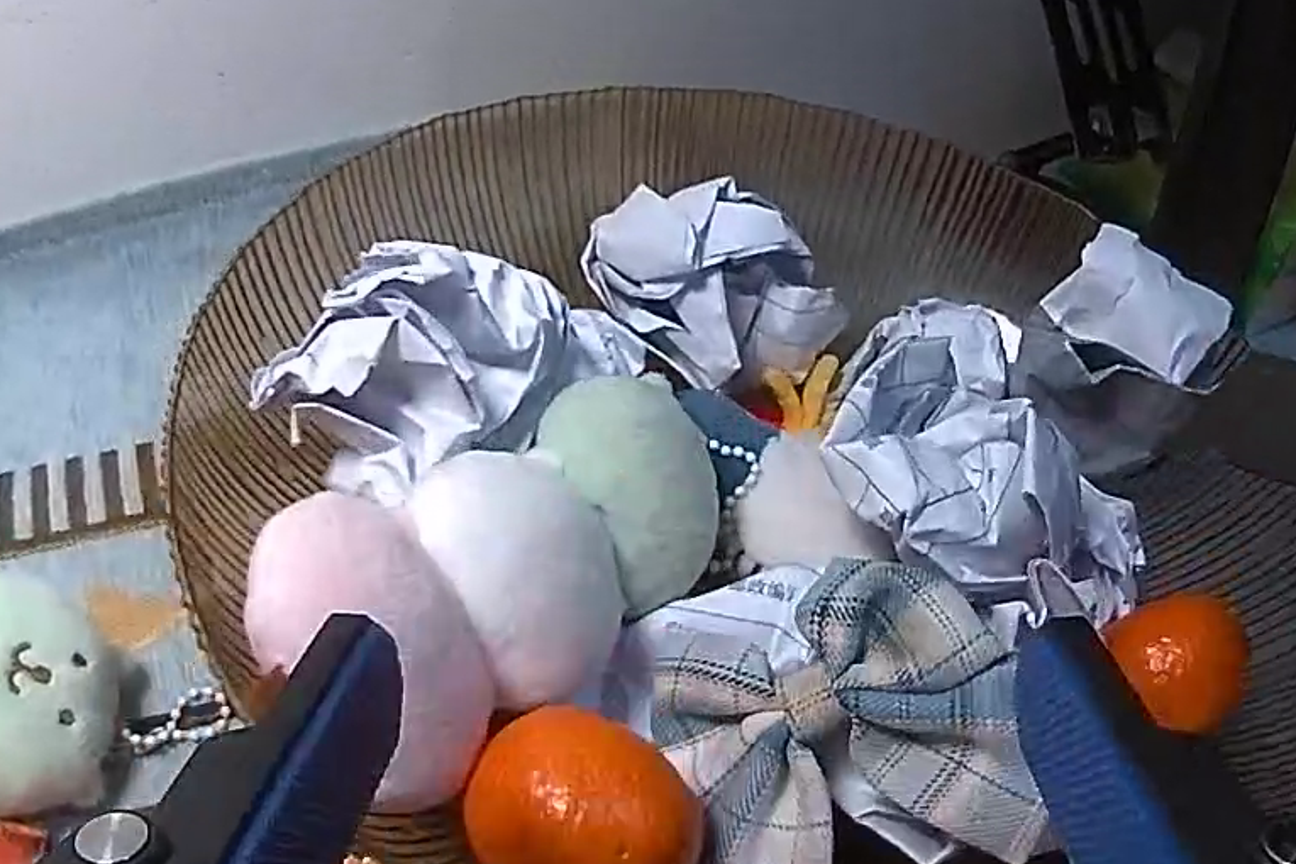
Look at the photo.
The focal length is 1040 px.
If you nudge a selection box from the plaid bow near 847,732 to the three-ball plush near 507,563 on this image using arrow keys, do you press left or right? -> left
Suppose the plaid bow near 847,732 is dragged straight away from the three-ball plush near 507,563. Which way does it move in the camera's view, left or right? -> right
